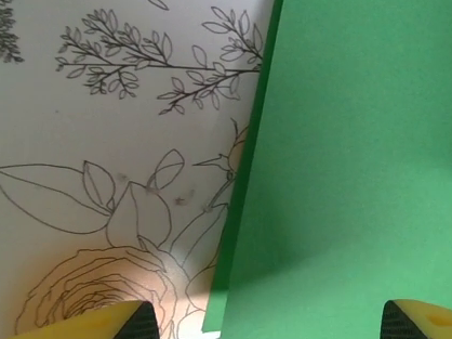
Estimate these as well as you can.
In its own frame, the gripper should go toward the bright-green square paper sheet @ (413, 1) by 1.6 inches to the right and 2.4 inches up.
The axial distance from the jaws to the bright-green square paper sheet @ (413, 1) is 2.3 inches.
